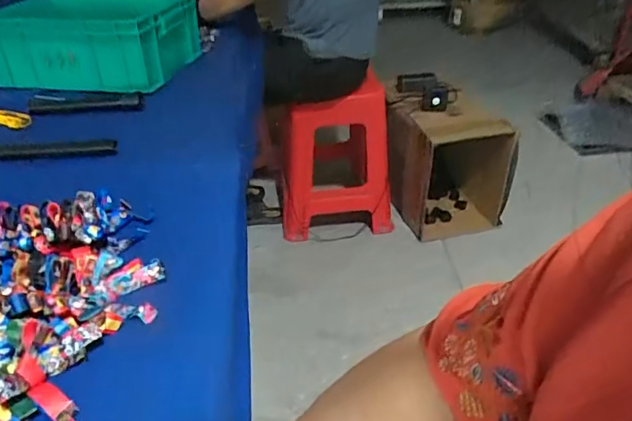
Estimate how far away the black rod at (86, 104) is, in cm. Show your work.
Edge pixels: (27, 104), (143, 102)
Real size ~ 22.1 cm
Size in pixels = sqrt((143 - 27)**2 + (104 - 102)**2) = 116 px
Focal length ~ 510 px
Depth = focal length * real size / size in pixels = 510 * 22.1 / 116 = 97.2 cm
